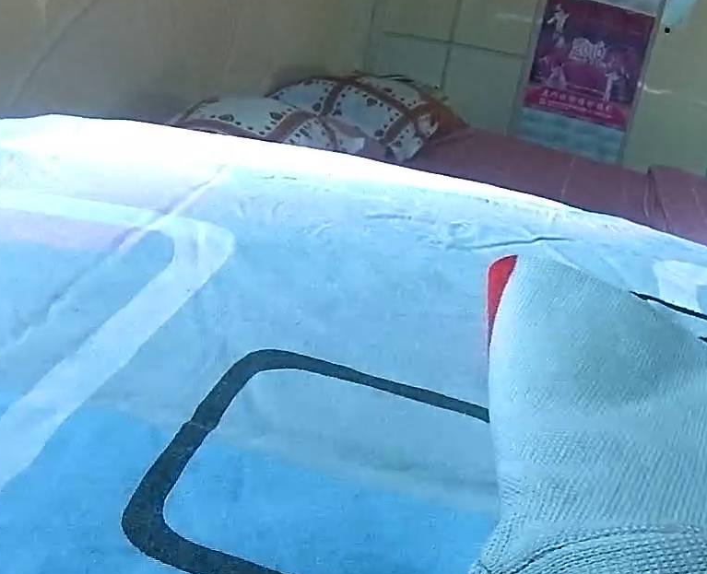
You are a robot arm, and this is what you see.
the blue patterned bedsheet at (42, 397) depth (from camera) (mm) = 203
